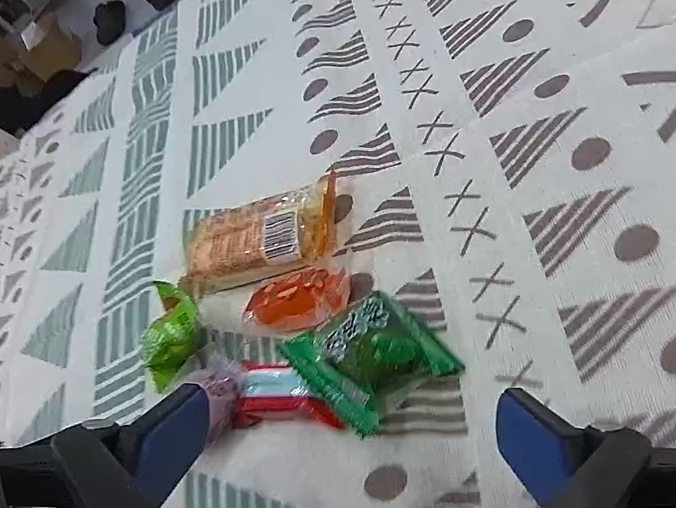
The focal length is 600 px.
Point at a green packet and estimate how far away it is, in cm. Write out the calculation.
Position in the image: (366, 358)
Edges: (318, 393), (420, 322)
Size in the image = √((420 − 318)² + (393 − 322)²) = 124 px
Real size ≈ 4.8 cm
Distance = focal length × real size / size in the image = 600 × 4.8 / 124 = 23.2 cm
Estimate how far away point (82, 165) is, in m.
0.510
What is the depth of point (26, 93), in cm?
185.3
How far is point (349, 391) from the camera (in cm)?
22.1
